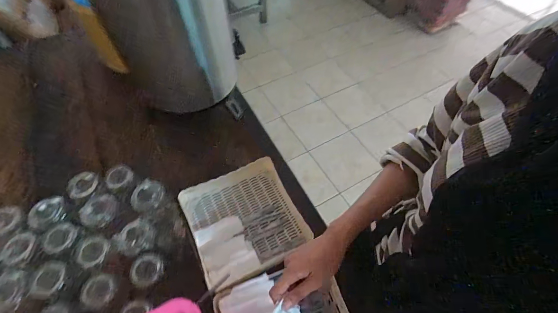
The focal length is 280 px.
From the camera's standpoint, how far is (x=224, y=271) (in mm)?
520

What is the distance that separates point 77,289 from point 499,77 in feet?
2.042

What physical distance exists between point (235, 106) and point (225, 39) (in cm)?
17.1

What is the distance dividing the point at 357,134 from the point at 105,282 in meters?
1.374

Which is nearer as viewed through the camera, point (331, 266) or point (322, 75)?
point (331, 266)

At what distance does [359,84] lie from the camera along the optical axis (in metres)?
1.795

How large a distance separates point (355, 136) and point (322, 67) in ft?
1.606

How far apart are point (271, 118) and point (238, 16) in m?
0.912

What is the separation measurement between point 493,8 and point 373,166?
68.49 inches

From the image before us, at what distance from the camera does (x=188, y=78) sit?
667 millimetres

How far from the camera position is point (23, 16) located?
4.876 feet

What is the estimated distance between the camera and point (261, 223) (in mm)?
589

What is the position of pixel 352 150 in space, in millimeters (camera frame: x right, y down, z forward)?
(394, -34, 1485)

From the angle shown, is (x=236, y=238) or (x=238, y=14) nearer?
(x=236, y=238)

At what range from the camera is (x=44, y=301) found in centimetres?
44.2

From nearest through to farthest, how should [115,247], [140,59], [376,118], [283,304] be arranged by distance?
[283,304] → [115,247] → [140,59] → [376,118]

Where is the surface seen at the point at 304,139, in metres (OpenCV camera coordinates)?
(0.145, -0.097, 1.544)

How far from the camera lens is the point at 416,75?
1.915 m

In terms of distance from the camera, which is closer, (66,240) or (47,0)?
(66,240)

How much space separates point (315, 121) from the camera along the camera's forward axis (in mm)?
1736

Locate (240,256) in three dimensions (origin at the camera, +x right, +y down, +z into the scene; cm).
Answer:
(-7.5, 19.7, 53.8)

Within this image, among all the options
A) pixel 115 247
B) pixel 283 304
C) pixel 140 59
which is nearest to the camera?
pixel 283 304

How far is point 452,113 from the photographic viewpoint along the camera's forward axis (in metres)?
0.317
